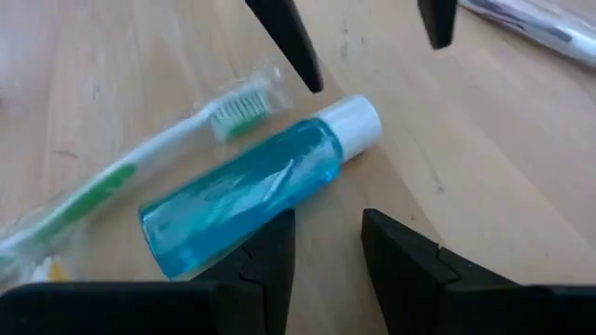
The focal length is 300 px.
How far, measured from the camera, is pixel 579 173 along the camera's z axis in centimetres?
12.0

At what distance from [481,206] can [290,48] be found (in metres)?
0.09

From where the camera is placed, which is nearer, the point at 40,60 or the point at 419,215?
the point at 419,215

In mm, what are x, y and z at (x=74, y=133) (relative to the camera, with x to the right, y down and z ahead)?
(-106, -17, 140)

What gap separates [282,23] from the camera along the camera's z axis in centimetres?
9.3

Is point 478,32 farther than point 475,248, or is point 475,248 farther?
point 478,32

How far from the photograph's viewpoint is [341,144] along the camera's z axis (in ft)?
0.36

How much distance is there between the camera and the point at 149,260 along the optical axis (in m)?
0.11

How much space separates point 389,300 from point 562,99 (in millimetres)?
135

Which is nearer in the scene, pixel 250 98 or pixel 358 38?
pixel 250 98

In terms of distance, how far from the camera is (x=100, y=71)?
16.5cm

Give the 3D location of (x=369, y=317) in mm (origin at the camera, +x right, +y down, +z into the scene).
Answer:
(22, 47, 95)

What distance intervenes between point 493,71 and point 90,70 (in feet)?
0.71

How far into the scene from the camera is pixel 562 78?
0.15 meters

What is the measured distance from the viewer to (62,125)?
0.14m

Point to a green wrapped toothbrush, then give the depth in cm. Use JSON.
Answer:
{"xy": [140, 162], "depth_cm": 12.6}

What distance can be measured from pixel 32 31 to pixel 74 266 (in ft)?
0.56

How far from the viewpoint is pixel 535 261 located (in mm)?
102
